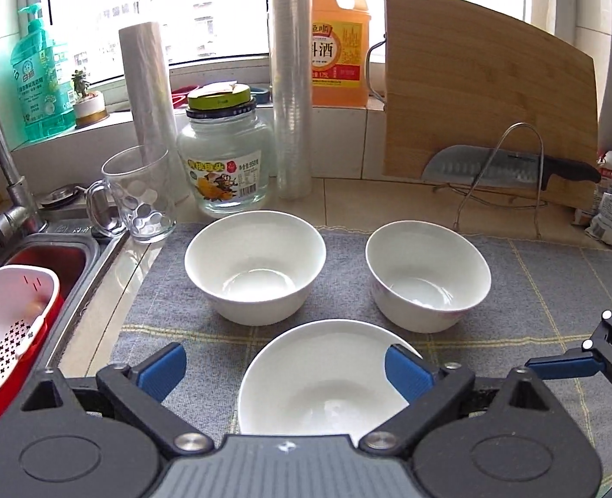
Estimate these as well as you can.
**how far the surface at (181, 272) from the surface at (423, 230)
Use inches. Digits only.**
9.2

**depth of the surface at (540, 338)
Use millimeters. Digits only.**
241

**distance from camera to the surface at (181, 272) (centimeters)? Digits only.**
30.2

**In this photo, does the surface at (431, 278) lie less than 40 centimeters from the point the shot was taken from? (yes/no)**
Yes

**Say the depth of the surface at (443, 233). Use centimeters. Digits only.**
27.8

